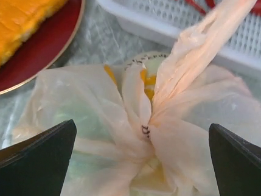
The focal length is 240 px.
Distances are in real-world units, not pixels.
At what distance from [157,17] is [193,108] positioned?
0.656ft

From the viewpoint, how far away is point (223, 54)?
255 mm

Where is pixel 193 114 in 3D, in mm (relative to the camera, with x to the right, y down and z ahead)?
(58, 15, 216)

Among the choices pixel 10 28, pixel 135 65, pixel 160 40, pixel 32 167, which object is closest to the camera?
pixel 32 167

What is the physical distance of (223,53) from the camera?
10.02 inches

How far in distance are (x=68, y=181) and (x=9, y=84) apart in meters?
0.17

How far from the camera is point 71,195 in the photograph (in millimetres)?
197

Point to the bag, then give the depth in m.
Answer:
(185, 140), 0.200 m

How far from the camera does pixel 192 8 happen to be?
0.38 m

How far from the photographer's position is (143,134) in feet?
0.67

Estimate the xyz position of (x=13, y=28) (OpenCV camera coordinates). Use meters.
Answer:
(-0.139, -0.082, 0.295)

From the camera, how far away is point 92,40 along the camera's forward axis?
0.35 m

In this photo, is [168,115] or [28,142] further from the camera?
[168,115]

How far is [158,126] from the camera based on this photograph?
7.90 inches

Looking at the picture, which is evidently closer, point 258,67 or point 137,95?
point 137,95

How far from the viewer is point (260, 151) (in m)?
0.10

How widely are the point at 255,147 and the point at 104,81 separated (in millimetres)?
152

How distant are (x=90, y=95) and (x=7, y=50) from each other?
0.15m
